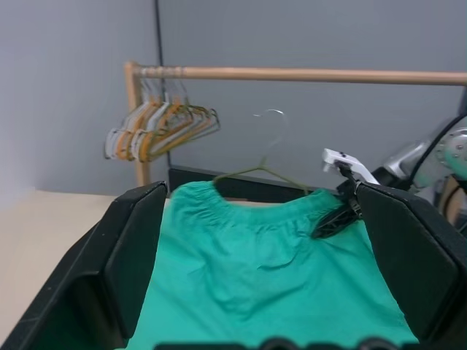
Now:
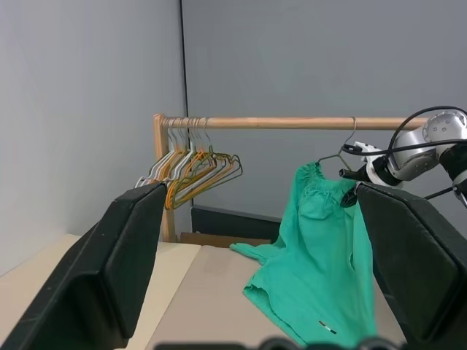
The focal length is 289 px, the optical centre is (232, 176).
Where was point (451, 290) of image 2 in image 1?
on the gripper
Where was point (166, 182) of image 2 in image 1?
[139, 134]
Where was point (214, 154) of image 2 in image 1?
[191, 108]
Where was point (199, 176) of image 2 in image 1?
[175, 129]
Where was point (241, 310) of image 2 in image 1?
hidden
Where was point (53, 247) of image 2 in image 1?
[22, 204]
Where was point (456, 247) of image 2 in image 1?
on the gripper
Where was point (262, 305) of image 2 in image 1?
hidden
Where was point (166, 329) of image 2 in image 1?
hidden
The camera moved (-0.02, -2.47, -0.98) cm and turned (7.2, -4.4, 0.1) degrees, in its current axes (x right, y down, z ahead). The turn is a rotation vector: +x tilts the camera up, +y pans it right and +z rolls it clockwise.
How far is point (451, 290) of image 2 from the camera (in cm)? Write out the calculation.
Same point in image 1: it moves with the camera, so can't triangulate
Estimated depth: about 6.2 cm
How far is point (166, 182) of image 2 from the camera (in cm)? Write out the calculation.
Same point in image 1: (139, 134)
Lens distortion: small
Without the rotation = (139, 134) rotated by (-7.2, 4.4, -0.1) degrees = (164, 171)
Disparity in y = 171 - 182 = -11 px
Pixels from centre = 171 - 176 = -5 px
Depth = (focal length * move down - pixels from centre * move ahead) / disparity = (289 * (-2.47) - (-5) * (-0.98)) / (-11) = (-713.83 - 4.9) / (-11) = -718.73 / (-11) = 65.3 cm
